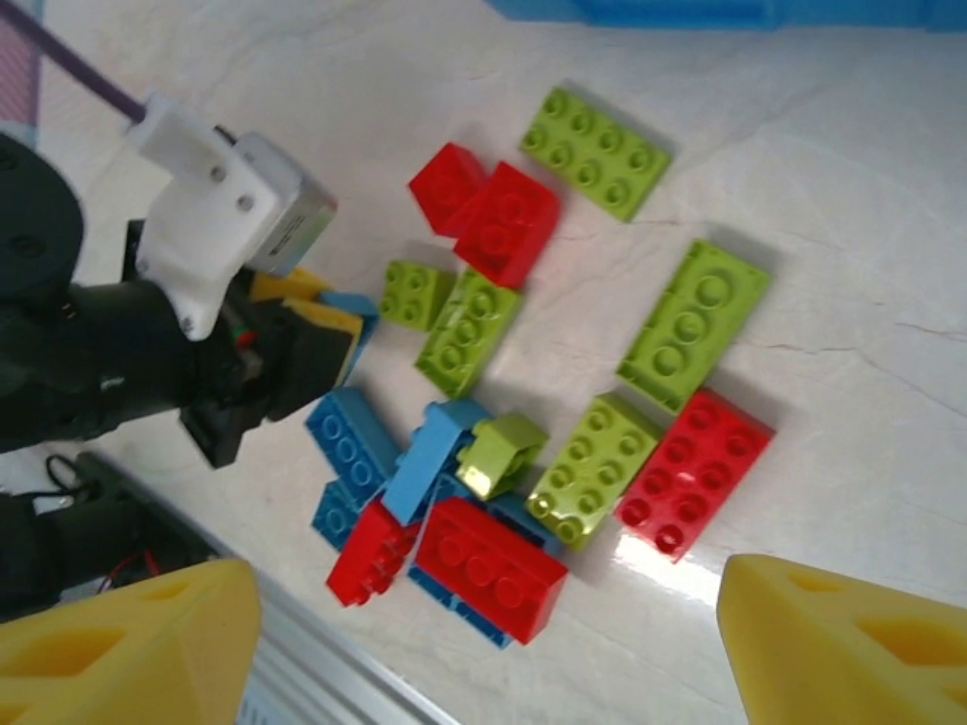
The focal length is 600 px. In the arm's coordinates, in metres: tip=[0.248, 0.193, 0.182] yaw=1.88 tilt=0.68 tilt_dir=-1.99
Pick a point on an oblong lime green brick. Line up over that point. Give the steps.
Oblong lime green brick: pixel (612, 441)
Spot straight below the gripper: (696, 446)
Gap right in the picture: about -0.034 m
Gap up in the picture: about -0.001 m
Picture right, in the arm's axes = (cos(yaw), sin(yaw)) = (cos(1.88), sin(1.88)) = (-0.304, 0.953)
Picture up, in the arm's axes = (-sin(yaw), cos(yaw)) = (-0.953, -0.304)
Move = gap right * picture right + gap up * picture up = -0.034 * (-0.304, 0.953) + (-0.001) * (-0.953, -0.304) = (0.011, -0.032) m
Goal = tip + move = (0.248, 0.193) + (0.011, -0.032) = (0.259, 0.161) m
Distance to move = sqrt(0.011^2 + (-0.032)^2) = 0.034 m
Lined up before the move (within 0.02 m)? 0.034 >= 0.02, so no
